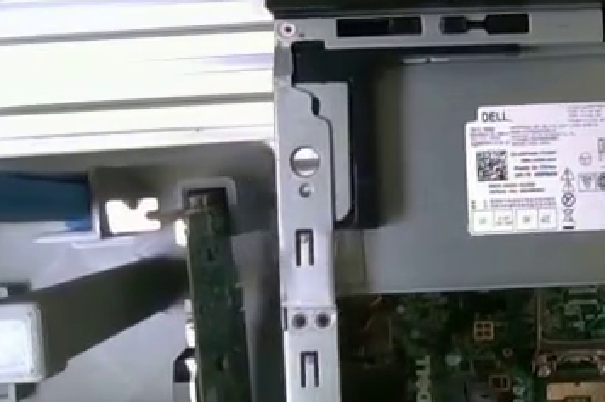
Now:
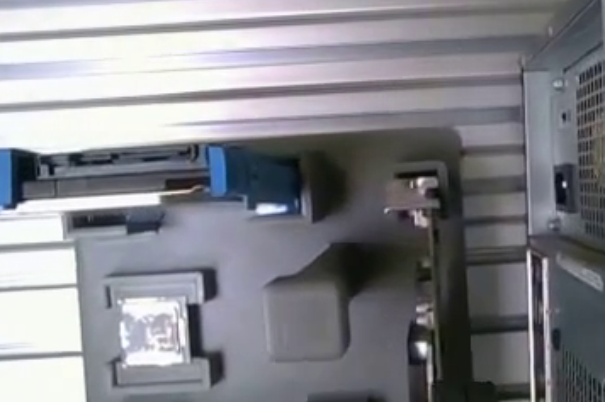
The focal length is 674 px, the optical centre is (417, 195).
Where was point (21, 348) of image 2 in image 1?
out of view
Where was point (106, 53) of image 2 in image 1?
out of view
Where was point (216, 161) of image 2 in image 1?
out of view
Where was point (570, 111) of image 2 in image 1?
hidden
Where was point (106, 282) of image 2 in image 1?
out of view
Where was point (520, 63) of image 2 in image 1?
hidden
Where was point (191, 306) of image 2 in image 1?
hidden
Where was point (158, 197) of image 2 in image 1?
out of view
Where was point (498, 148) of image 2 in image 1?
hidden
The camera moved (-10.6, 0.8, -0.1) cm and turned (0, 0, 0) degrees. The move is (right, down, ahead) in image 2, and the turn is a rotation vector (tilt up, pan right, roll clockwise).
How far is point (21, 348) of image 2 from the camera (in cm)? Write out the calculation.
Match in image 1: out of view, so can't triangulate
Depth by eye ≈ 37.8 cm
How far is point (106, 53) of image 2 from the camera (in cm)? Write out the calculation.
Match in image 1: out of view, so can't triangulate
Depth by eye ≈ 37.7 cm
